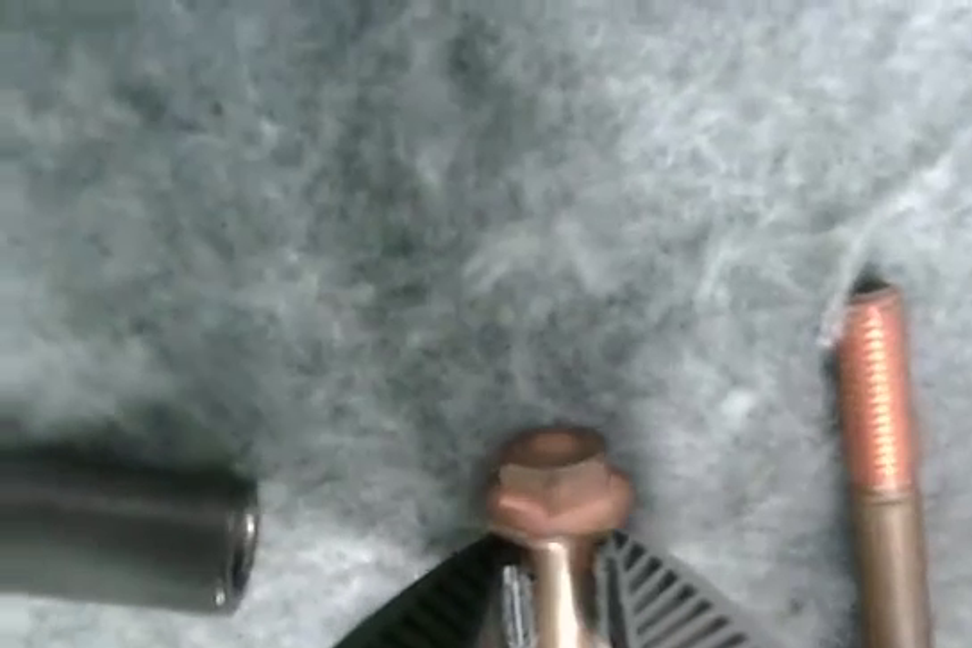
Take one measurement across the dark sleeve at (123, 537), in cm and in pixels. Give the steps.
Real size ~ 2.0 cm
Edge pixels: (117, 603), (132, 461)
Size in the image = sqrt((132 - 117)**2 + (603 - 461)**2) = 143 px
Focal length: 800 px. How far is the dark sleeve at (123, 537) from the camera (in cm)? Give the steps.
Distance = focal length * real size / size in the image = 800 * 2.0 / 143 = 11.2 cm
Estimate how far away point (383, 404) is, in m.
0.116
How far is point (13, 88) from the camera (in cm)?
9.6
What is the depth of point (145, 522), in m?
0.109
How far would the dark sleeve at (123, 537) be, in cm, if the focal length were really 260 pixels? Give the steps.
Distance = focal length * real size / size in the image = 260 * 2.0 / 143 = 3.6 cm
